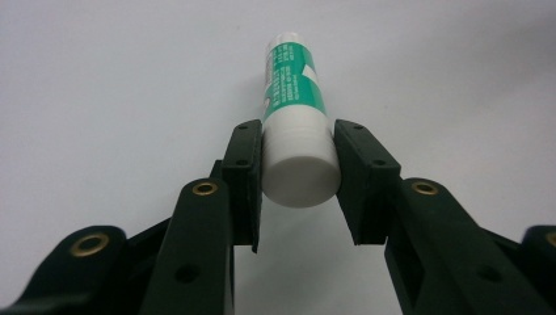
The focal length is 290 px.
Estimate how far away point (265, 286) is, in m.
0.121
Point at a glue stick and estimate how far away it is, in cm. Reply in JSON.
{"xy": [299, 158], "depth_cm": 8.9}
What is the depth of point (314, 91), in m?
0.120
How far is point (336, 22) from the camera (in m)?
0.221
